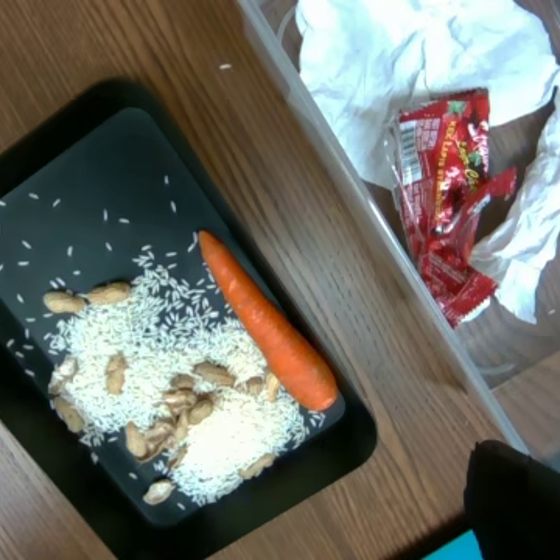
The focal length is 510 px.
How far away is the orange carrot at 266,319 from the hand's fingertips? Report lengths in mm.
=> about 220mm
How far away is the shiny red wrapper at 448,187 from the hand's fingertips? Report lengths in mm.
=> about 253mm
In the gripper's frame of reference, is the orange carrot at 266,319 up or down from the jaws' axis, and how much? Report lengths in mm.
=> 87mm down
